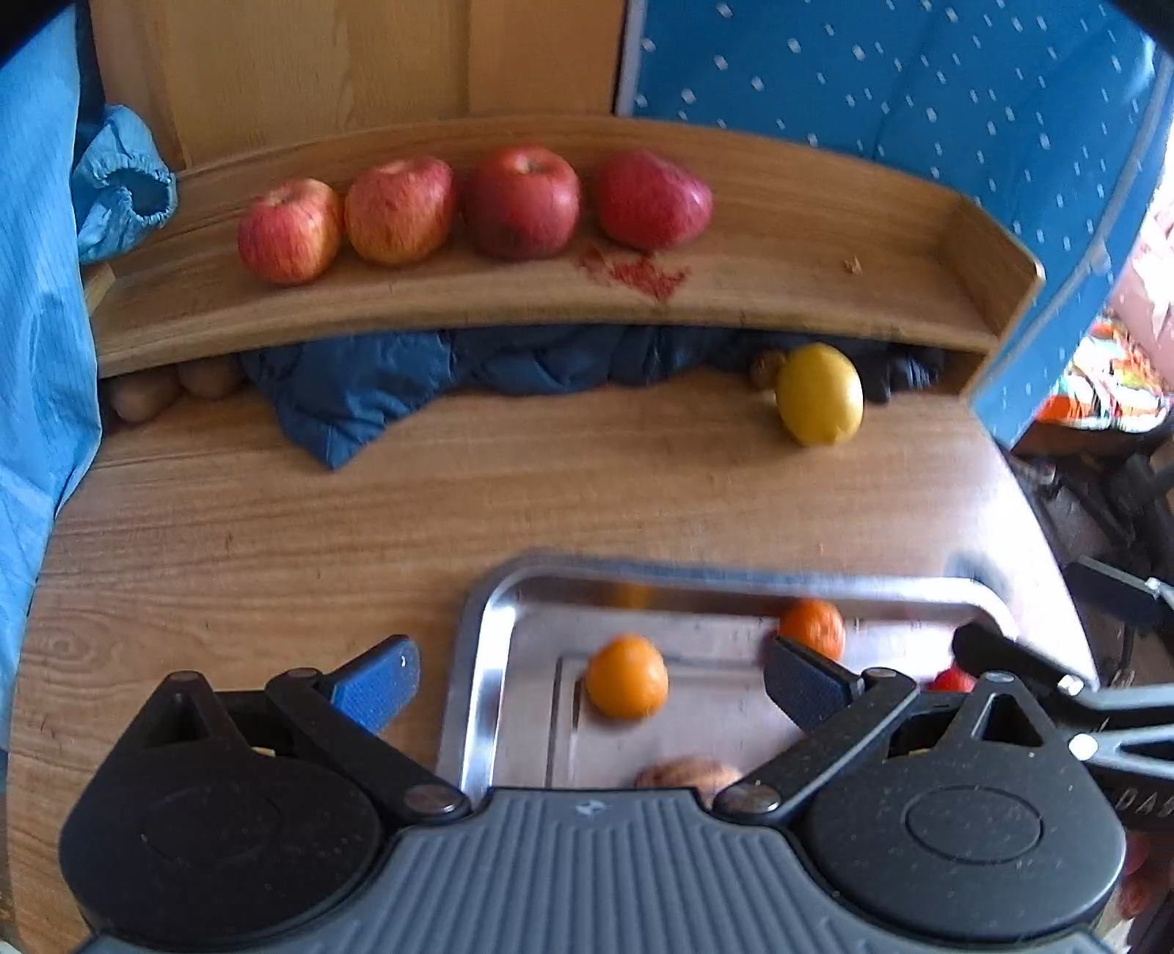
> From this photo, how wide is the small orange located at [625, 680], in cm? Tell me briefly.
Around 3.4 cm across.
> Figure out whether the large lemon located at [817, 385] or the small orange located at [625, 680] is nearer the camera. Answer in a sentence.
The small orange is nearer.
